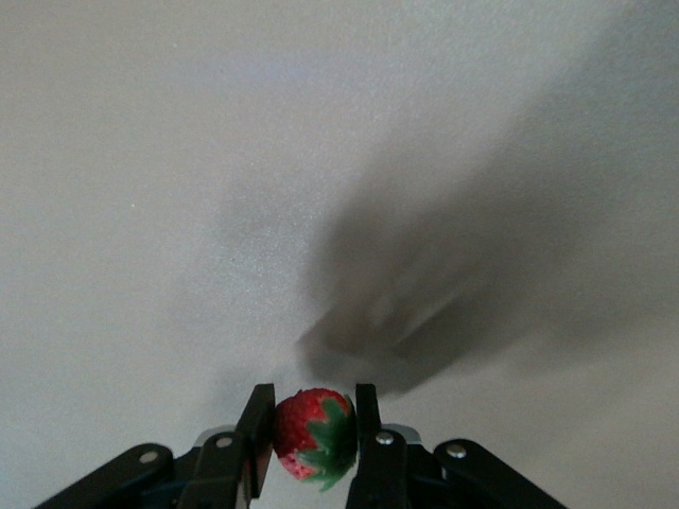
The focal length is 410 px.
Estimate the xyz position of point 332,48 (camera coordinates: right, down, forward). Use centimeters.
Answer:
(-0.3, -6.2, 12.2)

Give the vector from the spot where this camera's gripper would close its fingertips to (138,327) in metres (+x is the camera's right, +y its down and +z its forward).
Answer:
(-0.079, -0.028, 0.016)

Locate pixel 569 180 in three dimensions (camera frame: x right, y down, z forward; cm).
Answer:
(6.7, -2.2, 12.1)

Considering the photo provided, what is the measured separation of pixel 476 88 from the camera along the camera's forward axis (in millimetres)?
117

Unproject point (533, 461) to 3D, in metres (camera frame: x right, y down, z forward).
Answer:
(0.075, 0.081, 0.160)

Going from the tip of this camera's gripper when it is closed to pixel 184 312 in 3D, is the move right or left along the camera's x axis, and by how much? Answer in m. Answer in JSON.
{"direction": "left", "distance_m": 0.055}

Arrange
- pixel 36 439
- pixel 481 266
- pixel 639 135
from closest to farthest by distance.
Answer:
pixel 639 135, pixel 481 266, pixel 36 439

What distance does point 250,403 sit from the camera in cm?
14.4

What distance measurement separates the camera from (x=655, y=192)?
0.117 meters

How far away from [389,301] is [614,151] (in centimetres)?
8.3

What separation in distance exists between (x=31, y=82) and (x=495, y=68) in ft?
0.522

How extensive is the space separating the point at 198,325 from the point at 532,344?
0.130 m

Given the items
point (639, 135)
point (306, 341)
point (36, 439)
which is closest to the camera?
point (639, 135)

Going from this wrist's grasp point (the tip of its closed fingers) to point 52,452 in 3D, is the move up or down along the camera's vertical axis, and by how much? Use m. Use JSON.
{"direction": "down", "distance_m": 0.050}

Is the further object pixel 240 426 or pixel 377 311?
pixel 377 311

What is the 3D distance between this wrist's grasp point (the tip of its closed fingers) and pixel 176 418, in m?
0.078

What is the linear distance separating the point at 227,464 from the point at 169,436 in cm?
11.9

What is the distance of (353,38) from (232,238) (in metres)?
0.080

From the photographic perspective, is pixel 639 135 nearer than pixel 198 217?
Yes

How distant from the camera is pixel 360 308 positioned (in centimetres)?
15.3

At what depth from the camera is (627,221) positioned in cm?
12.1

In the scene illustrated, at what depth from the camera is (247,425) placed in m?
0.128

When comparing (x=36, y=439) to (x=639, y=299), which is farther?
(x=36, y=439)

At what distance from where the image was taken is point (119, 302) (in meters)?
0.178

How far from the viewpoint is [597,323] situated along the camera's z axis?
13.4 centimetres

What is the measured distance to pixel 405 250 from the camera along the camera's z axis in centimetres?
14.0

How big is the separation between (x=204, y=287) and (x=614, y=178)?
147 millimetres
